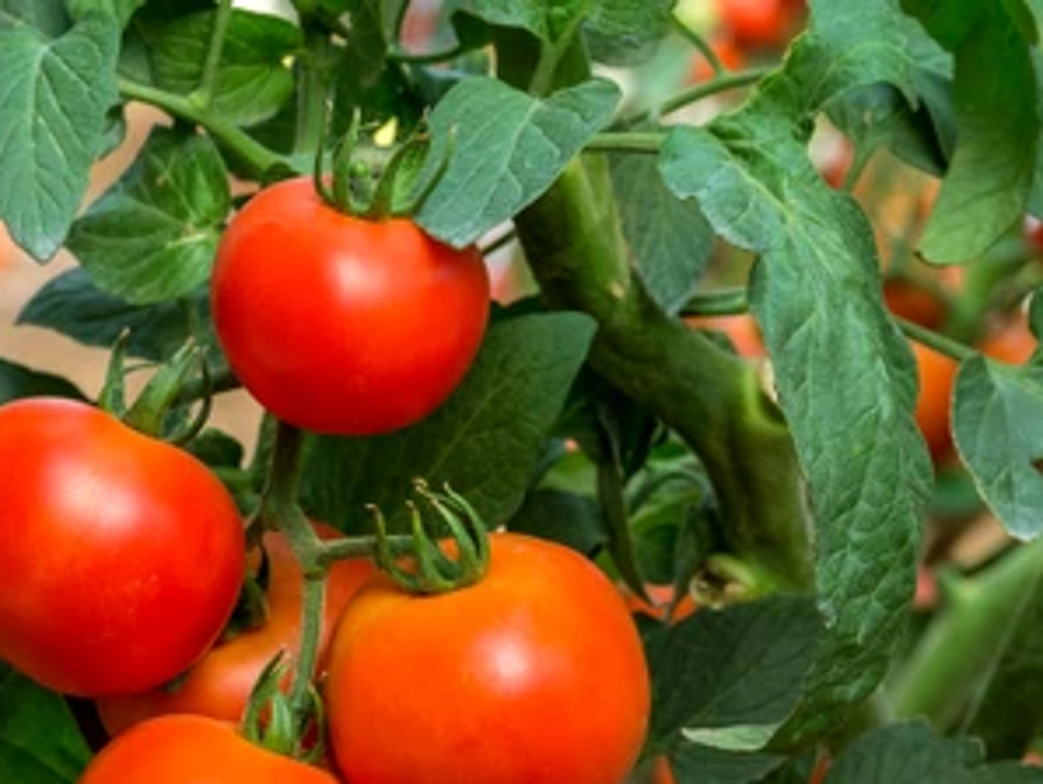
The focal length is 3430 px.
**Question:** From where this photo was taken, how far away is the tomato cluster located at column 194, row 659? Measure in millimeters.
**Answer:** 737

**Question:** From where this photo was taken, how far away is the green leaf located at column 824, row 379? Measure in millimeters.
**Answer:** 689

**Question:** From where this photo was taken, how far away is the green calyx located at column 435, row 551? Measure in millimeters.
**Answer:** 729

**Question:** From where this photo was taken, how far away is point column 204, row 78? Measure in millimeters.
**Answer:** 772

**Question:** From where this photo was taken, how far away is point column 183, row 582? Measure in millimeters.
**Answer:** 715

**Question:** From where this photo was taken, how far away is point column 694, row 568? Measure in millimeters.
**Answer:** 900

